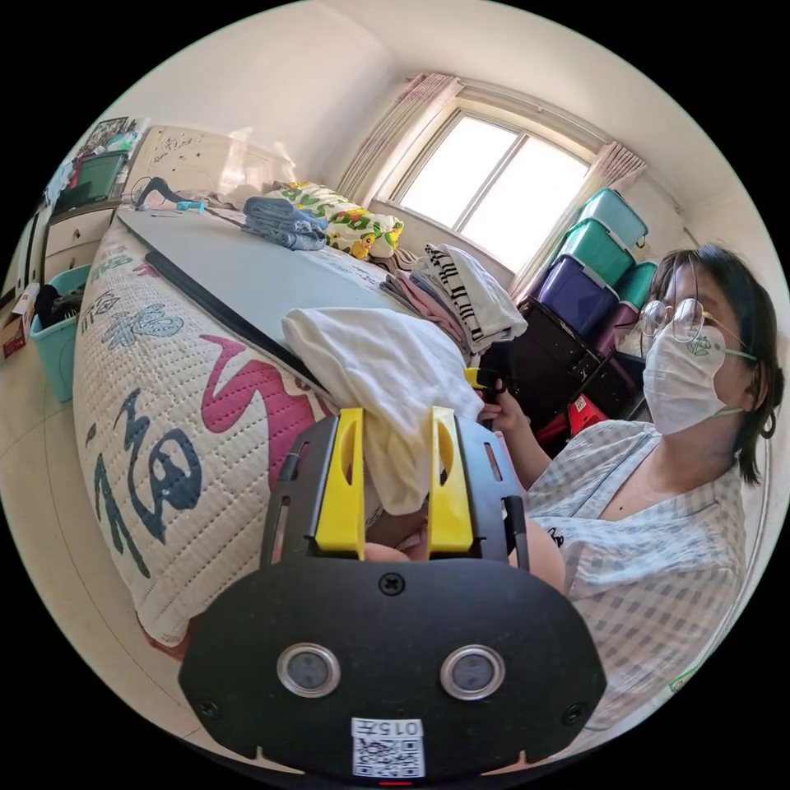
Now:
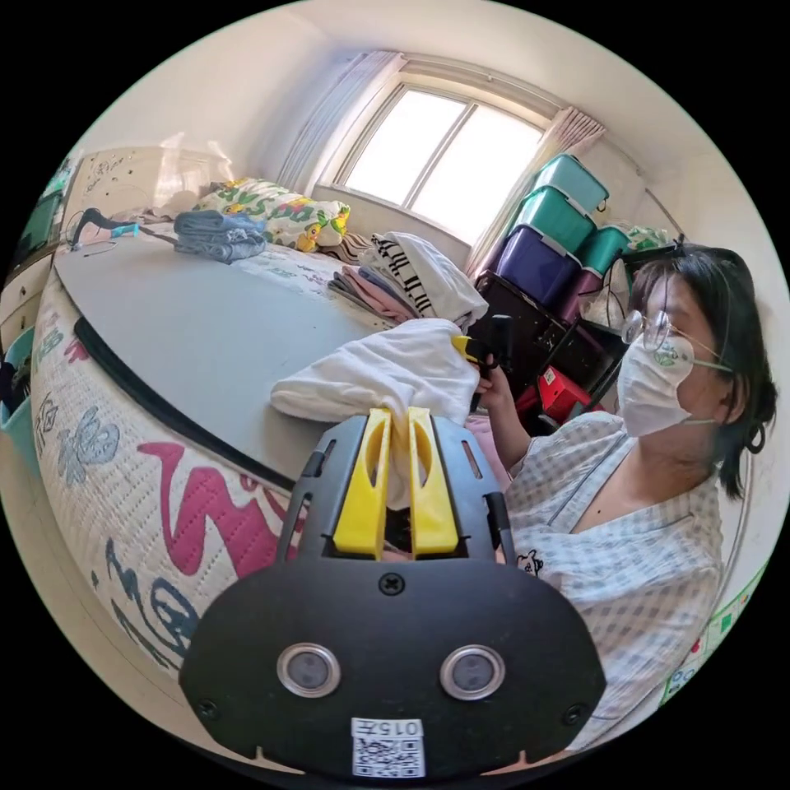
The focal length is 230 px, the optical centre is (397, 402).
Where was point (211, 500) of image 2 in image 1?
[265, 383]
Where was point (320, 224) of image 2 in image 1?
[375, 234]
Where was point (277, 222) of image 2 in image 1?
[335, 227]
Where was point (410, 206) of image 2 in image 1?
[460, 230]
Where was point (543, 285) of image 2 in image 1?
[581, 315]
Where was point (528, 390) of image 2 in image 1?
[558, 417]
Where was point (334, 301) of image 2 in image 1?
[384, 298]
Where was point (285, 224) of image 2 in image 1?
[342, 230]
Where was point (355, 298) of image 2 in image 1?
[404, 300]
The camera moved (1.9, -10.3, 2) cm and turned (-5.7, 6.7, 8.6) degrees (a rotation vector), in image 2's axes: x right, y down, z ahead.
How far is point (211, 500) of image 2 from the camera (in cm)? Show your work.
Match in image 1: (265, 383)
Lens distortion: too large to triangulate
Depth by eye ≈ 15.7 cm
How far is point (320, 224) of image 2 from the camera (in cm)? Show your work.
Match in image 1: (375, 234)
Lens distortion: too large to triangulate
Depth by eye ≈ 137.1 cm
